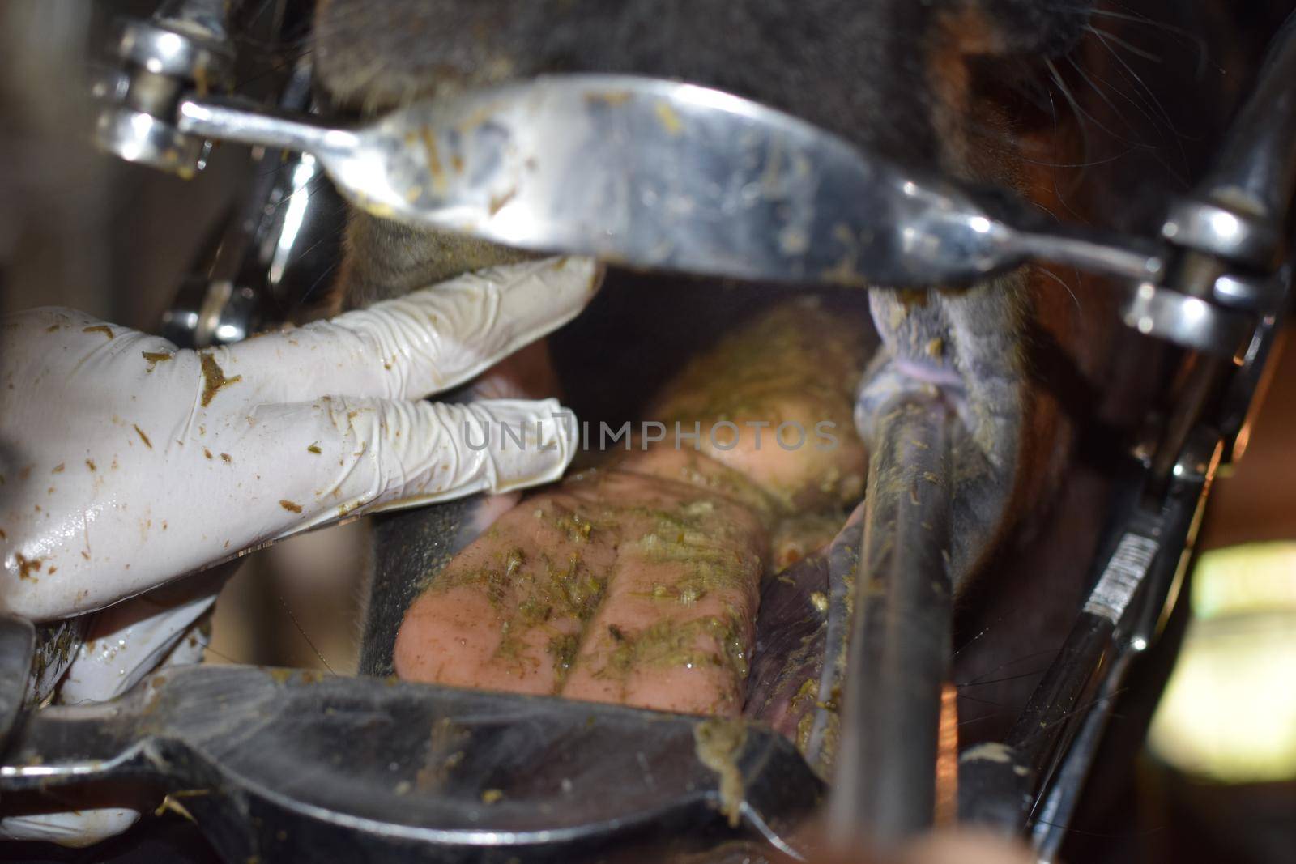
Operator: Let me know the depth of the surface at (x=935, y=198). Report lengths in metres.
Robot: 0.302 m
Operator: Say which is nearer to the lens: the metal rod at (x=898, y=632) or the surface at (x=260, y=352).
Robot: the metal rod at (x=898, y=632)
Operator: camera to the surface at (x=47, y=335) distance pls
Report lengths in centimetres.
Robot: 40.7 cm
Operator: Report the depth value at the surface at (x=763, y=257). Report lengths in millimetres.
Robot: 297 mm
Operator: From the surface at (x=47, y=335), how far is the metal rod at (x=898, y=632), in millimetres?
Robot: 231 mm
